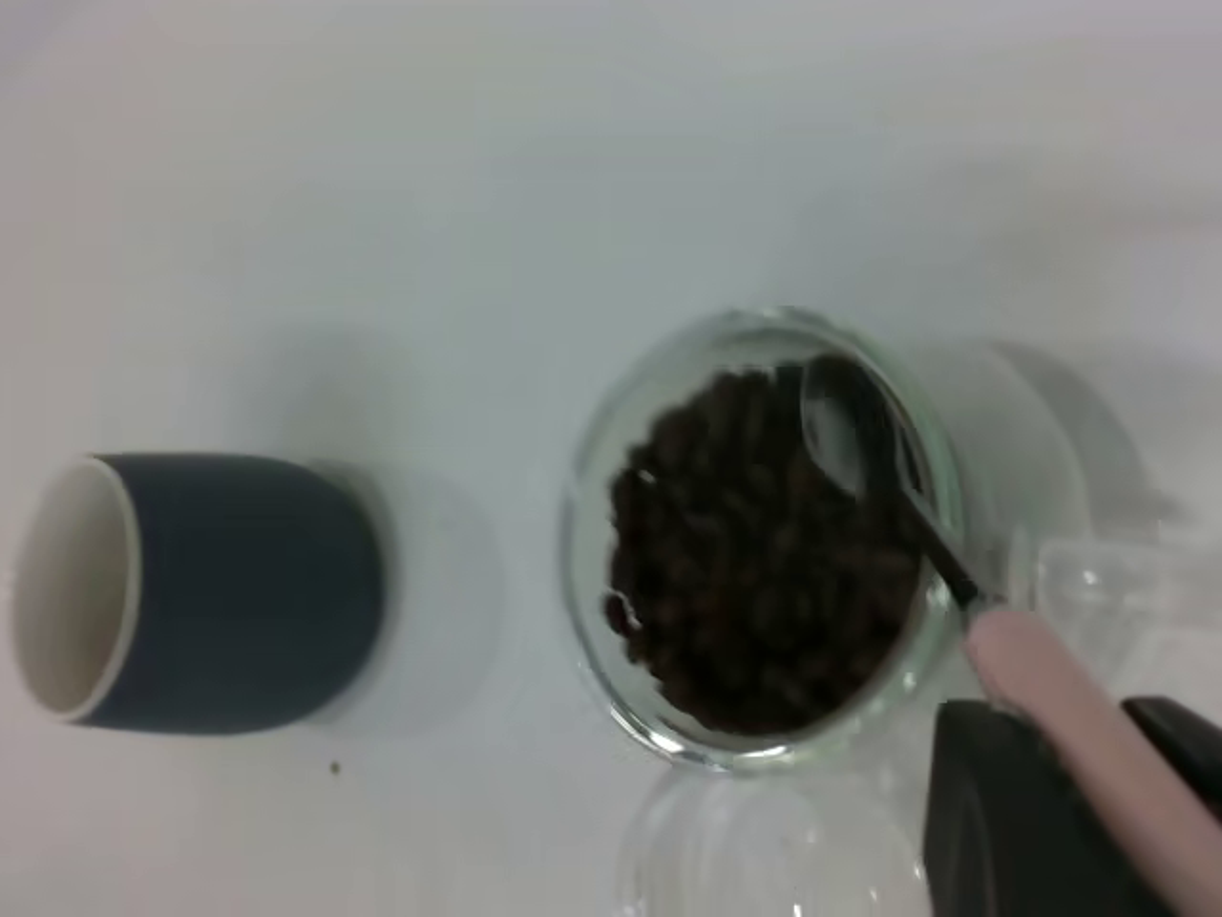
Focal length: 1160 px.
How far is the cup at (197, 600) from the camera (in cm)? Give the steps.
Actual size ≈ 8.6 cm
Edge pixels: (197, 455), (197, 732)
Apparent size = 732 − 455 = 277 px
Distance from the camera = focal length × actual size ÷ apparent size = 1160 × 8.6 ÷ 277 = 36.0 cm
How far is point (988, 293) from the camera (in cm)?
27.6
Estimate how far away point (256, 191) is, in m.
0.48
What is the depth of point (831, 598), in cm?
21.8
